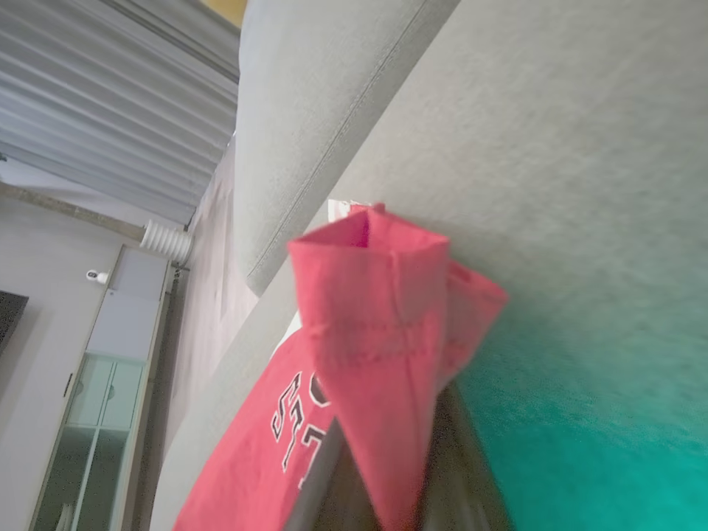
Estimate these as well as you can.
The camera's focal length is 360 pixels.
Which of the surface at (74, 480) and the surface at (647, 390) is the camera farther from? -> The surface at (74, 480).
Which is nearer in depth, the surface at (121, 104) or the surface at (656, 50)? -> The surface at (656, 50).
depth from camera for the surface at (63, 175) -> 3590 mm.
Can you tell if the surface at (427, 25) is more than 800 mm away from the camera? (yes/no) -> No.
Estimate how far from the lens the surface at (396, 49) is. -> 392 mm.
